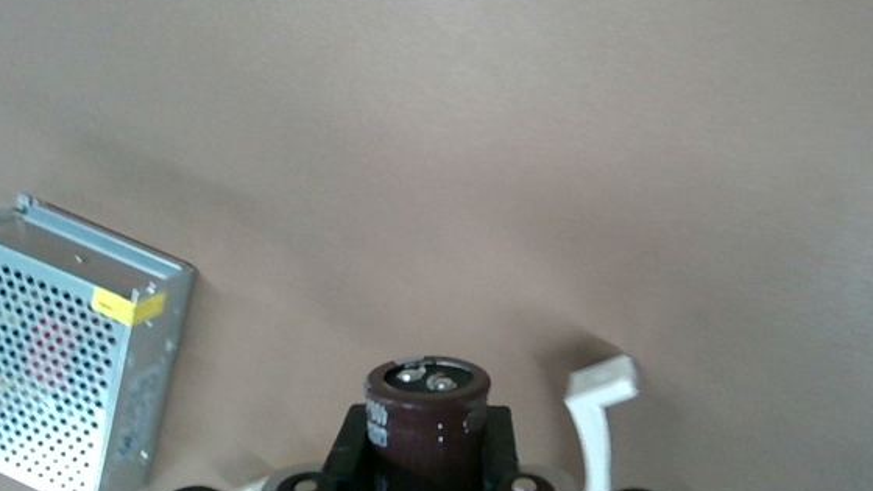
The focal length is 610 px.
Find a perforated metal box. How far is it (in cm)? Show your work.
Location: (64, 357)
Edge pixels: (23, 484), (86, 220)
Size in the image = √((86 − 23)² + (484 − 220)²) = 271 px
Actual size ≈ 12.5 cm
Depth = focal length × actual size / size in the image = 610 × 12.5 / 271 = 28.1 cm
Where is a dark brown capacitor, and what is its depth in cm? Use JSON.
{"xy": [427, 452], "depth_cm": 13.7}
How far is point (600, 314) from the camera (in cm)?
24.5
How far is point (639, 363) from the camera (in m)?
0.25
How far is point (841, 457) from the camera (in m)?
0.24
